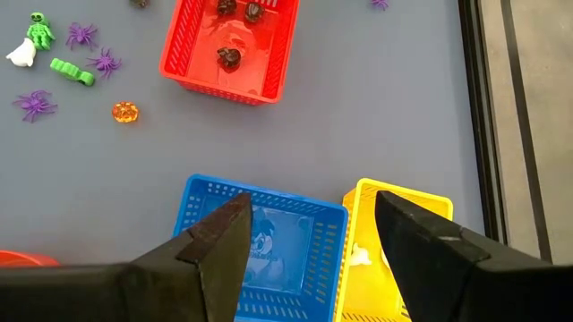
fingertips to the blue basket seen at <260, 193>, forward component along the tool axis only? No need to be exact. 14 cm
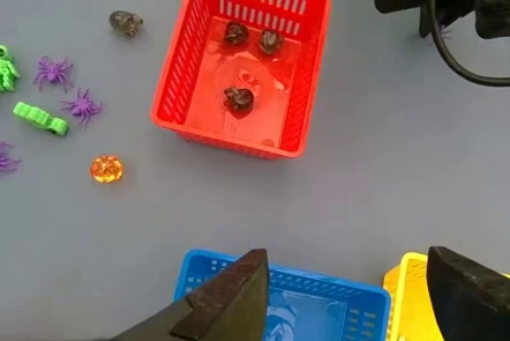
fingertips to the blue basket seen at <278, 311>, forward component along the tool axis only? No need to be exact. 17 cm
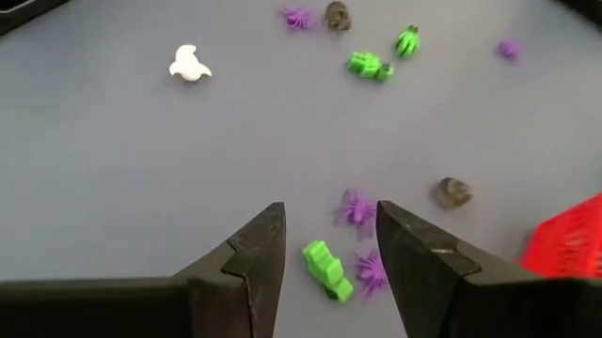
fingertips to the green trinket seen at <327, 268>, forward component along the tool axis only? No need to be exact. 3 cm
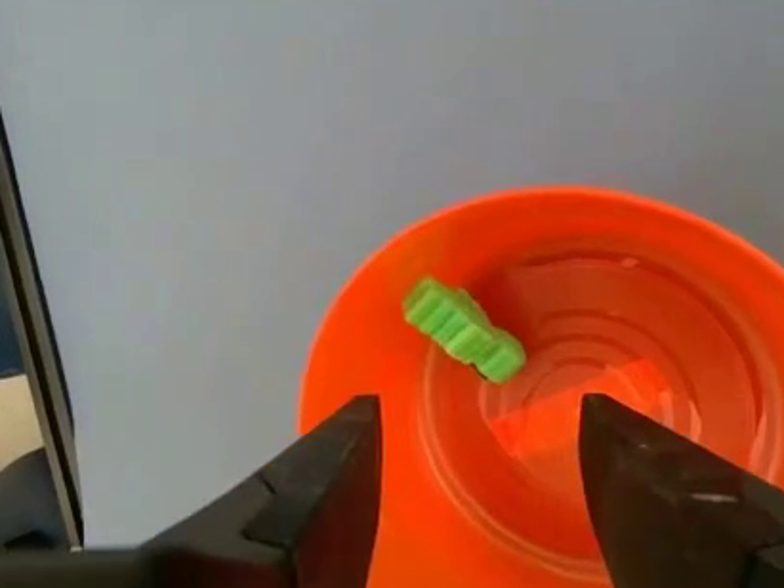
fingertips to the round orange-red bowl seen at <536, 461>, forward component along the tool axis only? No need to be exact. 5 cm
